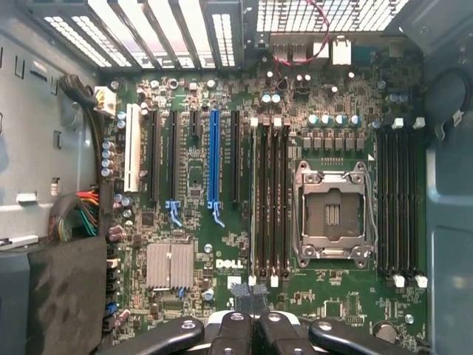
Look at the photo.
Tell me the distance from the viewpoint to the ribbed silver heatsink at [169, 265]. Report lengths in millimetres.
282
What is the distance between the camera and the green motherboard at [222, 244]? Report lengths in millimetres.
287
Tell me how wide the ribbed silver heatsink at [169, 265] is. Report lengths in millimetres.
45
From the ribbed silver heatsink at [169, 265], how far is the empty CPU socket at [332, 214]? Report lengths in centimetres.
16.6
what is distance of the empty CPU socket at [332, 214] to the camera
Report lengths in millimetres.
283
